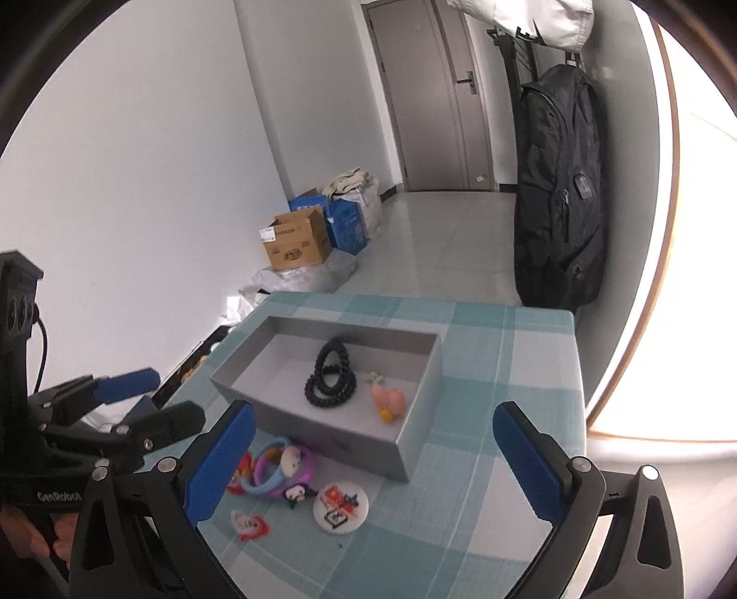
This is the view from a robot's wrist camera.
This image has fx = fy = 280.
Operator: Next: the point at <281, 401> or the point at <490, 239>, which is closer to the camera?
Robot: the point at <281, 401>
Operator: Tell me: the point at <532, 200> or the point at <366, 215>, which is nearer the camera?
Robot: It looks like the point at <532, 200> is nearer.
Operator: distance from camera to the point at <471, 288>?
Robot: I'd estimate 108.2 centimeters.
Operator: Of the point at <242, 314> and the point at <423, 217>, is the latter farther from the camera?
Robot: yes
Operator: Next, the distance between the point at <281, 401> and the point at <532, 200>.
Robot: Best guess: 44.1 centimeters.
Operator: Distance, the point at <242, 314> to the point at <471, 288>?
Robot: Around 95.0 centimeters.
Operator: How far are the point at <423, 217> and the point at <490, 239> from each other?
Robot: That's roughly 58.8 centimeters.
